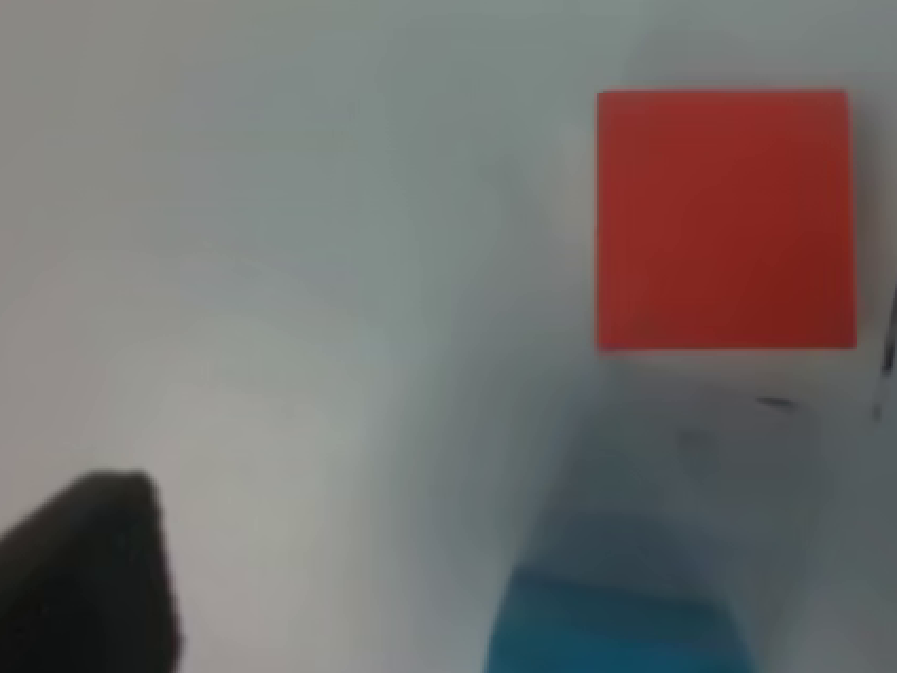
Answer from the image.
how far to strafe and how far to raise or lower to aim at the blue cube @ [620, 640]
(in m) 0.003 to the right / 0.059 down
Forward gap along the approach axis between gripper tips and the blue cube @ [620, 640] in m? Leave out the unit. 0.051
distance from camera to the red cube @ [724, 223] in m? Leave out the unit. 0.194
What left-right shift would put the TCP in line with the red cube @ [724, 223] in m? 0.020 to the right
